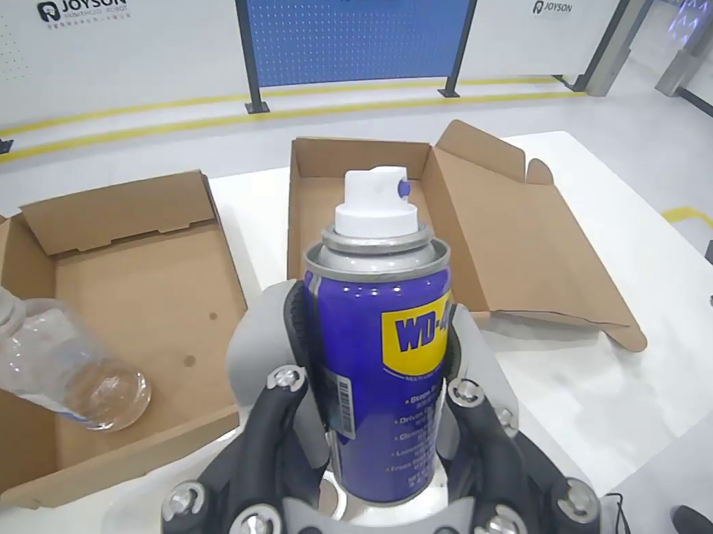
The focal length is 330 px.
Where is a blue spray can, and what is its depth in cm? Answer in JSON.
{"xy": [376, 279], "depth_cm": 9.2}
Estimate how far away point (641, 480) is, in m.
1.063
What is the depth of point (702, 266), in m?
0.550
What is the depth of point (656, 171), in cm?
224.9
